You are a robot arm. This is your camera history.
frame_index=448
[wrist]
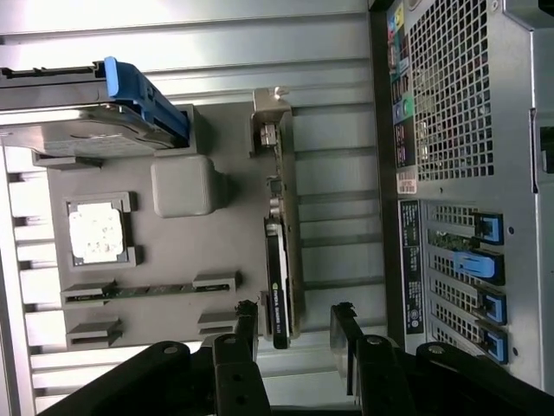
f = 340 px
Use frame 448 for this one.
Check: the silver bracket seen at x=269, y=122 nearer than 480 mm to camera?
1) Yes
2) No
1

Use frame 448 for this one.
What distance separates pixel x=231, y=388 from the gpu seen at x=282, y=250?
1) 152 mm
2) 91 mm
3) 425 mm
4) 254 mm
1

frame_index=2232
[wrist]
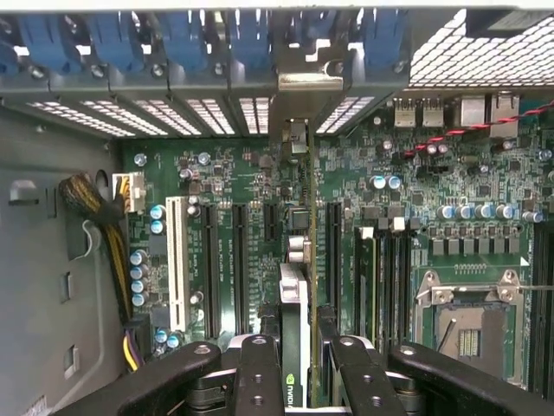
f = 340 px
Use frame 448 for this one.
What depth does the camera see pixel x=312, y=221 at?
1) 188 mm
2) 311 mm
2

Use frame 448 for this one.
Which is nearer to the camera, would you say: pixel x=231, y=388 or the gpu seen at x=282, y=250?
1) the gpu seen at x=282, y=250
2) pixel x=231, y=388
2

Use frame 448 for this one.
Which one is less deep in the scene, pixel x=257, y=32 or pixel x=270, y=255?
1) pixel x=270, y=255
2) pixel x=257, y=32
1

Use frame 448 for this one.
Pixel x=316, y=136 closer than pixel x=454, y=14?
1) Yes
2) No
2

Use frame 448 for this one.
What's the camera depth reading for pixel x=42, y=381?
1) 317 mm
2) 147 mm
1

